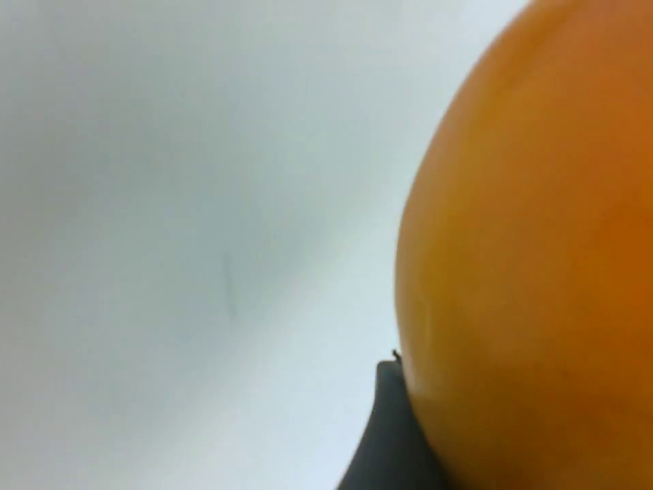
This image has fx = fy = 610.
Check whether the distance from the camera to the point at column 245, row 312 is below 0.4 meters. Write 1 for yes and 0 for no.
1
From where this photo was taken, how far away is the point at column 162, row 265 (meters)?
0.202 meters.
Give me the depth of the point at column 354, row 250. (in meters)
0.218 meters.
distance camera the point at column 181, row 50
(in meters)
0.200 meters.
